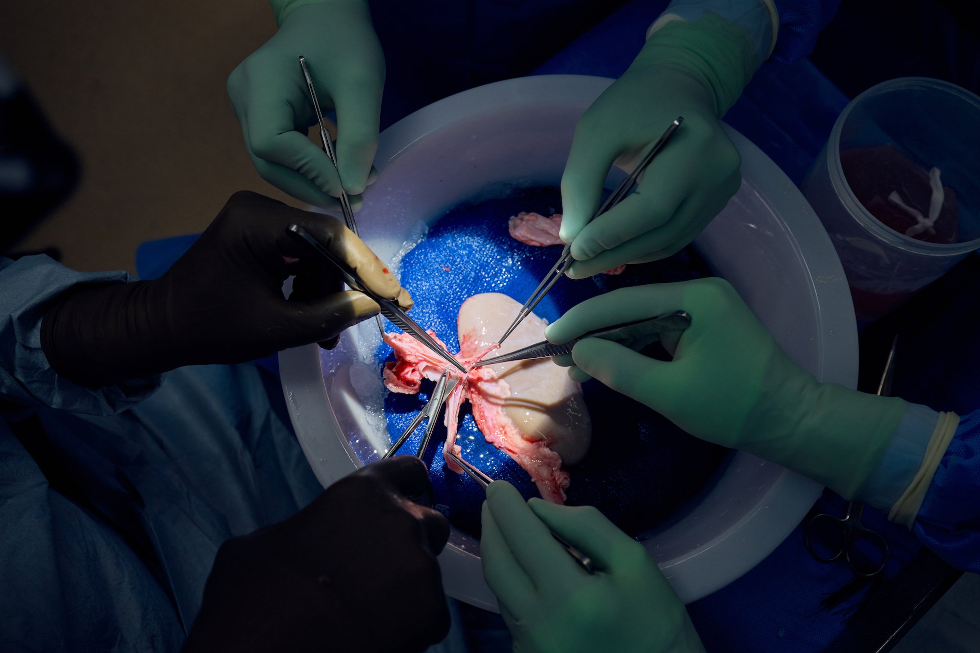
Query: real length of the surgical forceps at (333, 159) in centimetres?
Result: 18.6
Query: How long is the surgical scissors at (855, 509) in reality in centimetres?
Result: 15.6
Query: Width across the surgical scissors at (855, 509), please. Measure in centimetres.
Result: 5.1
